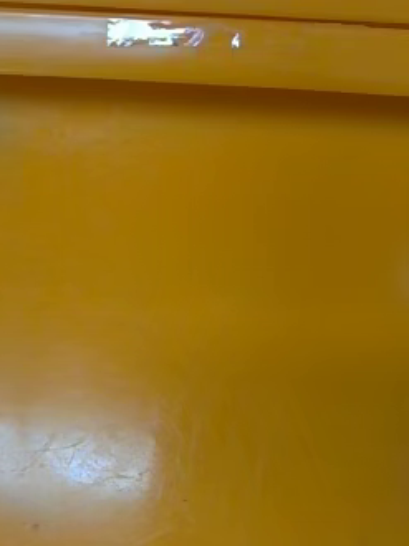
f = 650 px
**How far away does the yellow bin at (211,303) sit from the point where this was shot?
A: 111 mm
B: 538 mm
C: 1182 mm
D: 245 mm**
D

**the spot at (38,454) or the spot at (300,42) nearer to camera
A: the spot at (300,42)
B: the spot at (38,454)**
A

**Distance of the spot at (201,442) from the lens?
A: 29 mm
B: 126 mm
C: 60 mm
D: 266 mm**
D

**Can you tell how far the spot at (242,325) is from the camera?
A: 247 mm
B: 141 mm**
A

